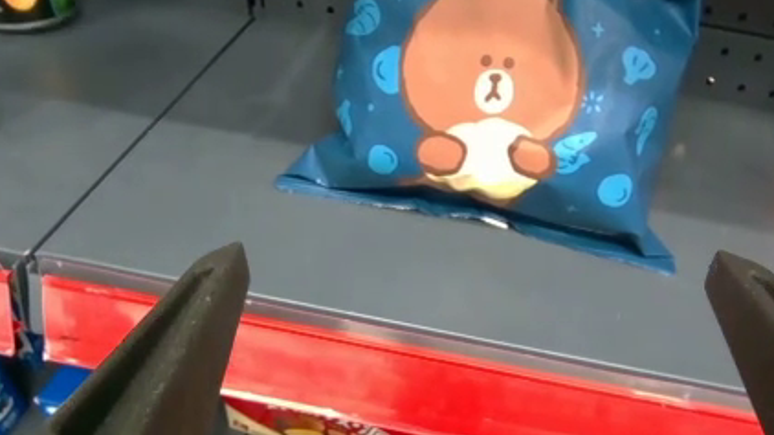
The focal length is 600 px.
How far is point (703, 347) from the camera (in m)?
0.279
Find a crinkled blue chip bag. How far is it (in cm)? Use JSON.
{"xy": [518, 52], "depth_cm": 26.7}
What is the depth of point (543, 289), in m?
0.292
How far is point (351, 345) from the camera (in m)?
0.261
